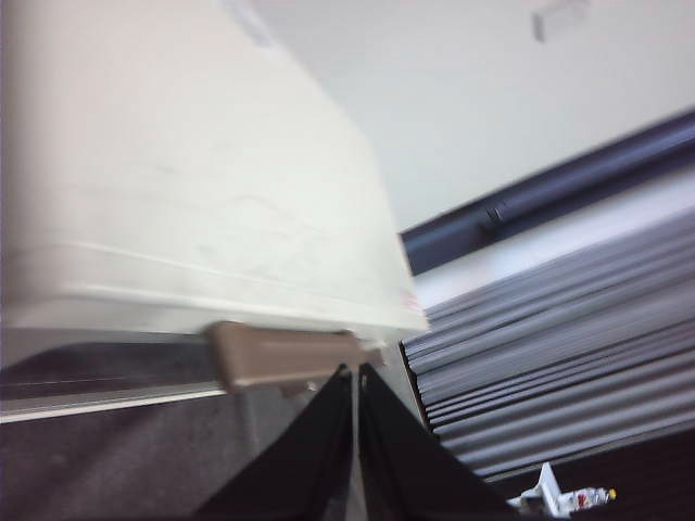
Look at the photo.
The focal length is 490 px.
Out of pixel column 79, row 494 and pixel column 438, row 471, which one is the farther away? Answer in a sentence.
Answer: Depth comparison of pixel column 79, row 494 and pixel column 438, row 471: the farther is pixel column 79, row 494.
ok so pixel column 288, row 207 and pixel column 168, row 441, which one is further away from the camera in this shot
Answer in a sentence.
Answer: Of the pair pixel column 288, row 207 and pixel column 168, row 441, the one farther out is pixel column 168, row 441.
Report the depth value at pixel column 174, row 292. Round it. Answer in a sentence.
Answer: As far as I can tell, pixel column 174, row 292 is 16 centimetres from the camera.
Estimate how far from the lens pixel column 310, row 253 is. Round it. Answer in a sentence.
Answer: The camera sees pixel column 310, row 253 at a depth of 26 centimetres.
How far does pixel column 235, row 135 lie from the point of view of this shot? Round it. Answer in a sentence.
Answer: The z-distance from the camera to pixel column 235, row 135 is 23 centimetres.
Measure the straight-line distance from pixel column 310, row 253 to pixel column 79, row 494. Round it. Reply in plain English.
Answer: Straight-line distance, pixel column 310, row 253 to pixel column 79, row 494: 22 centimetres.
